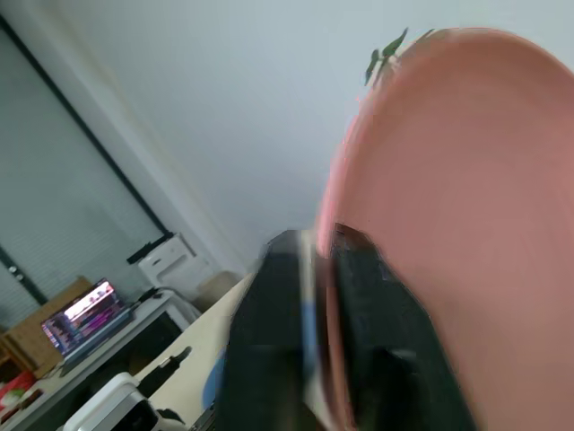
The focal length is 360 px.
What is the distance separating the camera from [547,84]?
0.149m

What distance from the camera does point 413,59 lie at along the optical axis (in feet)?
0.361

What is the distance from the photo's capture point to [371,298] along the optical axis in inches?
2.60

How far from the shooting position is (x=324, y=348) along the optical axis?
7.2 cm

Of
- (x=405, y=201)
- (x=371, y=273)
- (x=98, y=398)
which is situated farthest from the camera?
(x=98, y=398)

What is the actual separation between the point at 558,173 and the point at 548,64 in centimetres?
4.9

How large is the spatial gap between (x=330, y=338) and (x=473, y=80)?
11.9 cm

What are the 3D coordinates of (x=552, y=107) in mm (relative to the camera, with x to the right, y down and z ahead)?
(119, -47, 154)

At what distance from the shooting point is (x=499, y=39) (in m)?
0.129

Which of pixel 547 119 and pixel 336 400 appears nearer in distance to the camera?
pixel 336 400

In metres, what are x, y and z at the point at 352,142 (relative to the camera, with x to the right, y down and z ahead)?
(0.018, -0.018, 0.089)

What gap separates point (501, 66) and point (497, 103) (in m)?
0.014

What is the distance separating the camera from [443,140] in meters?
0.130

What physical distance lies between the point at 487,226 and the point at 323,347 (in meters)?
0.101

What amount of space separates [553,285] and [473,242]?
49 millimetres

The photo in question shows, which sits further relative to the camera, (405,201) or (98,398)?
(98,398)

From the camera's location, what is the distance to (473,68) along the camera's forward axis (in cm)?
13.3

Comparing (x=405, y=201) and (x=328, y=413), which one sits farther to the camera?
(x=405, y=201)

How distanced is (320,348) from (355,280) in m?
0.016

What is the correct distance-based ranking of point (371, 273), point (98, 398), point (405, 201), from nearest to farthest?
point (371, 273), point (405, 201), point (98, 398)

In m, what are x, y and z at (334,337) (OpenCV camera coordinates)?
(0.011, 0.025, 0.072)

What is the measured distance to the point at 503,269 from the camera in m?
0.139

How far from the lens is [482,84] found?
0.139 meters
